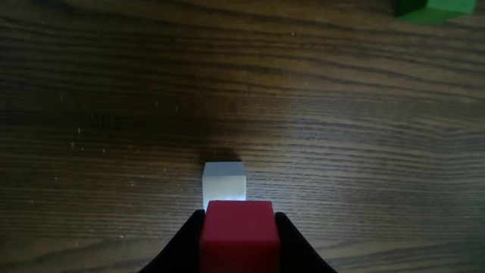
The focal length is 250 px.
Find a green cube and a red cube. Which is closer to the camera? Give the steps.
Green cube: pixel (420, 11), depth ≈ 13.8 cm
Red cube: pixel (239, 243), depth ≈ 7.7 cm
Compare the depths: 7.7 < 13.8
Closer: red cube
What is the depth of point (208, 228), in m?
0.08
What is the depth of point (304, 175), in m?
0.17
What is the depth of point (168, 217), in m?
0.17
